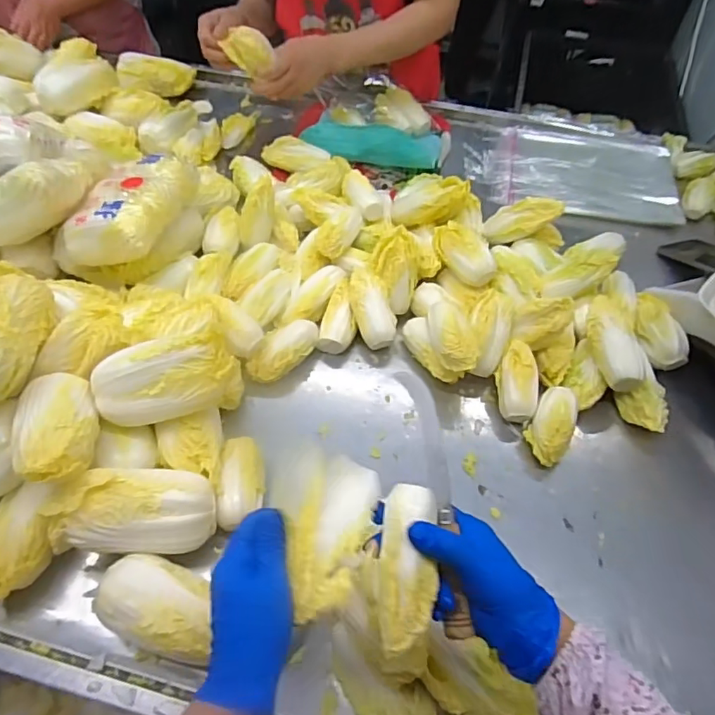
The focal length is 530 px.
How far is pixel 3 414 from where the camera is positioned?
0.519 m

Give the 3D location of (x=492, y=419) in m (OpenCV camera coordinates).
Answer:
(0.178, 0.081, 0.695)

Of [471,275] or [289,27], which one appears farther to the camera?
[289,27]

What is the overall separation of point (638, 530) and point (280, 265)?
1.871 ft

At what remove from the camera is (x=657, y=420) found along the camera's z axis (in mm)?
646

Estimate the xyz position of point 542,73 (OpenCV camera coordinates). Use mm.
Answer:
(590, -907, 1686)

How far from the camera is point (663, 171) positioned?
100.9 cm

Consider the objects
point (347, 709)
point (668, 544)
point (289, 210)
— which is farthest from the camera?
point (289, 210)

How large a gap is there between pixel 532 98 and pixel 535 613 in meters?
1.723

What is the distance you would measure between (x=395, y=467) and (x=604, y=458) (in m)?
0.258

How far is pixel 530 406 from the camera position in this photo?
651 mm

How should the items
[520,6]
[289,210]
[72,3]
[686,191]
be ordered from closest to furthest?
[289,210]
[686,191]
[72,3]
[520,6]

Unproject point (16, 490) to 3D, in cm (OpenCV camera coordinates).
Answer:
(-35.5, 13.9, 55.0)

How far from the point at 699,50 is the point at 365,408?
141.4cm

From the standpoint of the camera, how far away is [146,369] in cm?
54.1

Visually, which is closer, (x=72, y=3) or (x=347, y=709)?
(x=347, y=709)

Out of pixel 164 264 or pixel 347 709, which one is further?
pixel 164 264

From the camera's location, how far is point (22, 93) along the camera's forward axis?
924 millimetres

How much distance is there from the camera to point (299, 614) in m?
0.379

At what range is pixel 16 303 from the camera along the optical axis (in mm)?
558

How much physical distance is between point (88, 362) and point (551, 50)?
1.719 m

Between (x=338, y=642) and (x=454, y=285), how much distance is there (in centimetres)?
48.5

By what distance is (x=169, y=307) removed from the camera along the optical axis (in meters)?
0.671
